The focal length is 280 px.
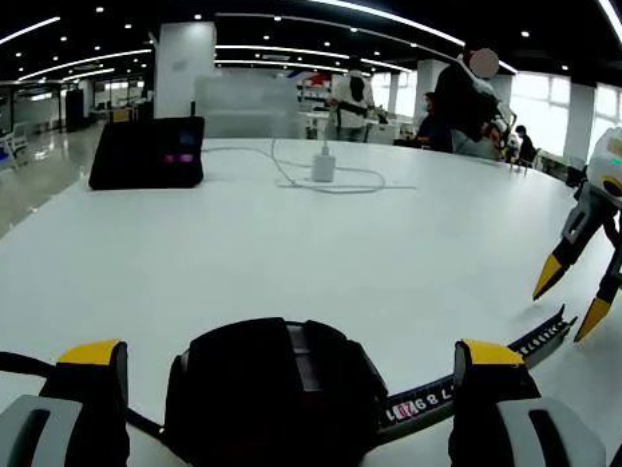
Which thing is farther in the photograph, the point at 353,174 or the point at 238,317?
the point at 353,174

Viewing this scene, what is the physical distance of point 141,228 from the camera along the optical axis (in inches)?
12.80

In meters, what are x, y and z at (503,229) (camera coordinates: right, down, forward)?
(0.353, -0.001, 0.431)

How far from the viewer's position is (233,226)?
357 millimetres

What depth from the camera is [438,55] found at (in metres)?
4.557

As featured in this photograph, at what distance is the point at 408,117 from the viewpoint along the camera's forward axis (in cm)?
480.6

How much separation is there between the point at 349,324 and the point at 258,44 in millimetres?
5720

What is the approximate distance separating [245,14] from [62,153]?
12.531 ft

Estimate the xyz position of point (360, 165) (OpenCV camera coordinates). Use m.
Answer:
(0.140, -0.191, 0.773)

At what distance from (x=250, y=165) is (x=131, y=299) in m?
0.506

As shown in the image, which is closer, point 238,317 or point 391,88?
point 238,317

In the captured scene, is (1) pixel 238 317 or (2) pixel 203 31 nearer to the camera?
(1) pixel 238 317

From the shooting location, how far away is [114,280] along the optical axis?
0.225 meters

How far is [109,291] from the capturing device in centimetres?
21.0

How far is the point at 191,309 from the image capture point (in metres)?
0.214

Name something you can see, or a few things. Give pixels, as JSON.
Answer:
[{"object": "black tape measure", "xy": [273, 403]}]

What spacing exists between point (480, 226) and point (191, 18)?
500.0cm

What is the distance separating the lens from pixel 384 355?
0.192m
